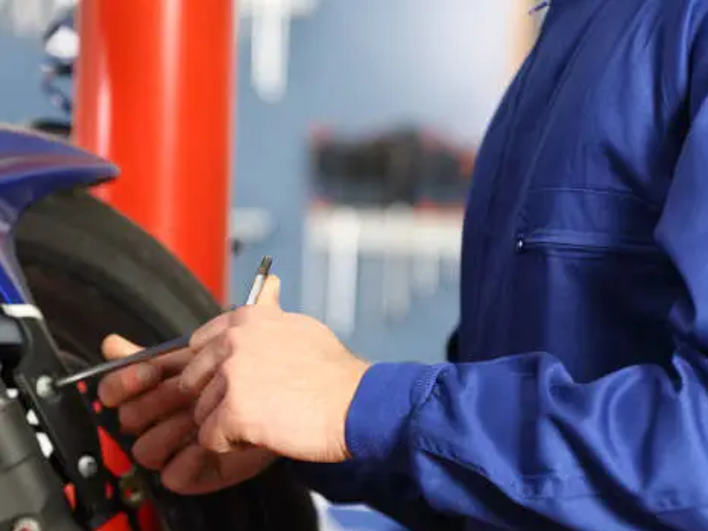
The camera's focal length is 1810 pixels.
The distance from the camera to pixel [597, 318] is 1.4 metres.
As the crow flies, the jacket zipper at [581, 244] to pixel [547, 437] is 0.2 metres.
Along the camera's viewing axis, the jacket zipper at [581, 244] is 1.4 metres out.
Measured from the camera, pixel [547, 437] is 1.3 metres away.
The straight-line distance between pixel [538, 368] and pixel [597, 318] is 0.1 metres.
The distance between the lens and pixel [538, 368] is 1.3 metres.
The distance between the lens and pixel [611, 279] is 1.4 metres.
